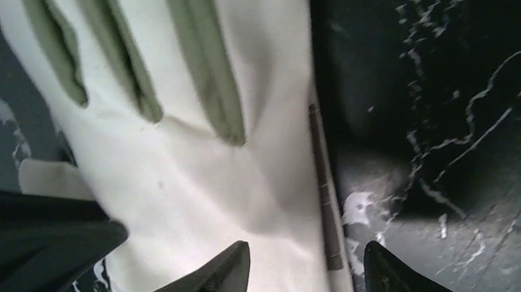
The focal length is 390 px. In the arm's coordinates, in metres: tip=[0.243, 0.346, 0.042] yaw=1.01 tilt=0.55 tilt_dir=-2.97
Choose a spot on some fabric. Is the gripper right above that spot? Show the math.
Fabric: pixel (190, 192)
Going straight down, the gripper lands at: (312, 242)
Offset right in the picture ≈ -0.057 m
Offset up in the picture ≈ 0.012 m
Picture right, in the arm's axes = (cos(yaw), sin(yaw)) = (cos(1.01), sin(1.01)) = (0.532, 0.847)
Picture up, in the arm's axes = (-sin(yaw), cos(yaw)) = (-0.847, 0.532)
Move = offset right · picture right + offset up · picture up = -0.057 · (0.532, 0.847) + 0.012 · (-0.847, 0.532) = (-0.040, -0.042) m
Target = tip + move = (0.243, 0.346) + (-0.040, -0.042) = (0.203, 0.304) m
Distance to move = √((-0.040)² + (-0.042)²) = 0.058 m
Lined up (within 0.02 m)? 0.058 ≥ 0.02, so no
